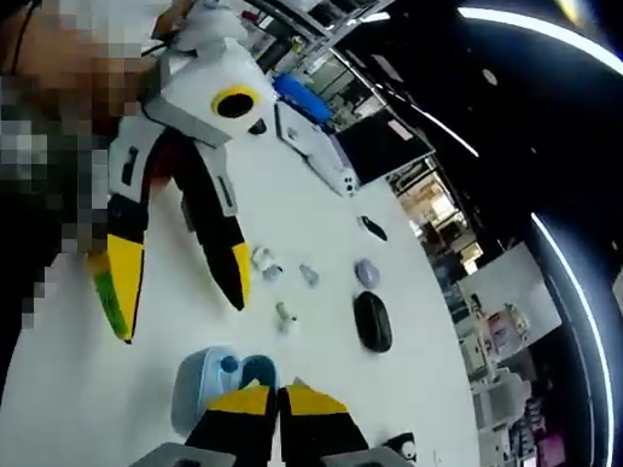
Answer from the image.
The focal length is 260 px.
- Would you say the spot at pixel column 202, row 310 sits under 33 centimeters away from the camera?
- yes
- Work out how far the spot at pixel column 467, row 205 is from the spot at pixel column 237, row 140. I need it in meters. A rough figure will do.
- ~6.21 meters
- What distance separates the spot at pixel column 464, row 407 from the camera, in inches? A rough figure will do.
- ~22 inches
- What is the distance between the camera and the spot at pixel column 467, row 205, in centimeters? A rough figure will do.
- ~523 centimeters
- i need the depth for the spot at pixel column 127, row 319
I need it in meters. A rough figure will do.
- ~0.09 meters
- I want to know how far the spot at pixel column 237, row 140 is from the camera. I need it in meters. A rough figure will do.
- ~0.38 meters
